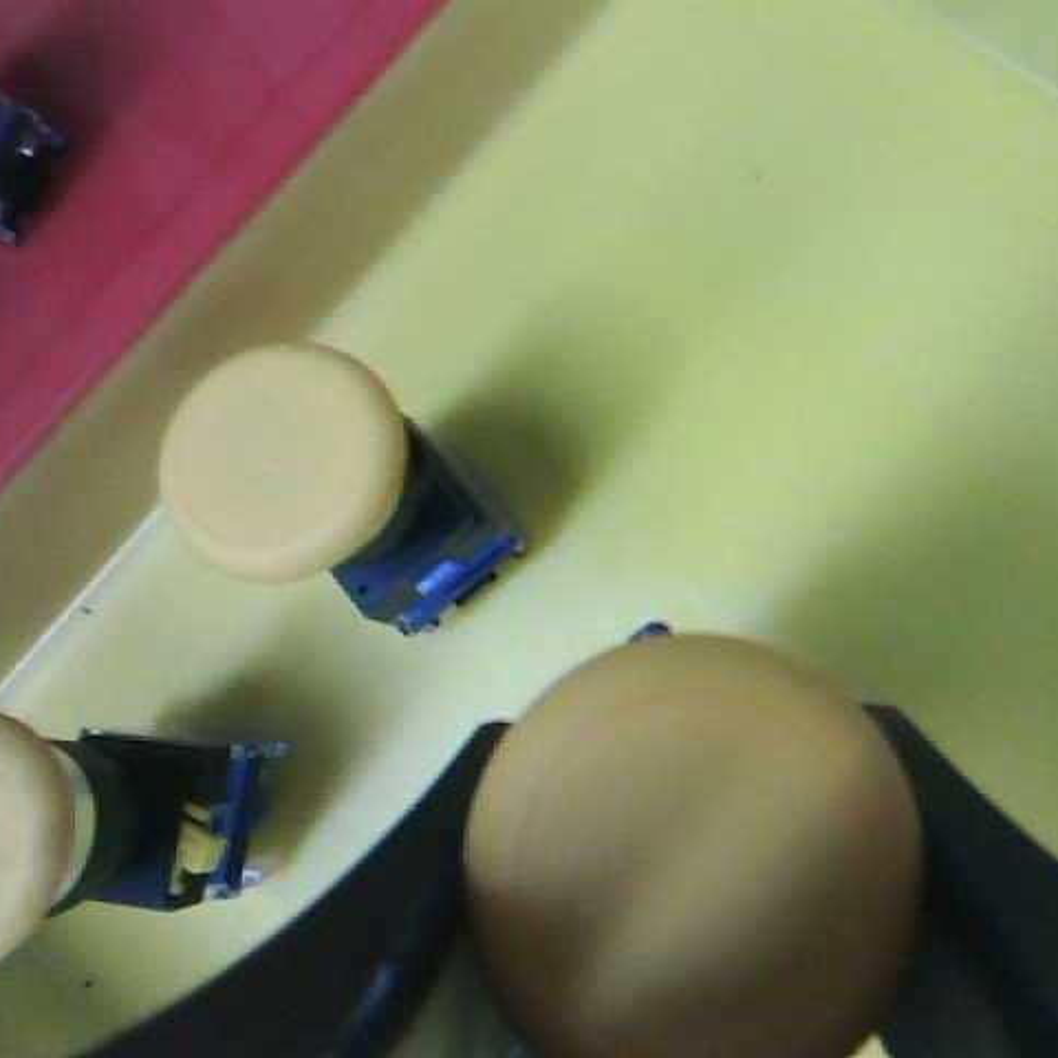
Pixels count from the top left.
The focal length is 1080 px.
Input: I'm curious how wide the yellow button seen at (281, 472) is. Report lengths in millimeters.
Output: Close to 37 millimeters.
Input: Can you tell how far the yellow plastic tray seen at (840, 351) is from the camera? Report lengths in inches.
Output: I'd estimate 9.3 inches.
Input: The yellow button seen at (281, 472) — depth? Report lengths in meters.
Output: Close to 0.163 meters.
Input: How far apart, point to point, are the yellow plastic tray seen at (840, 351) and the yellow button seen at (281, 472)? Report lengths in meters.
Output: They're about 0.123 meters apart.
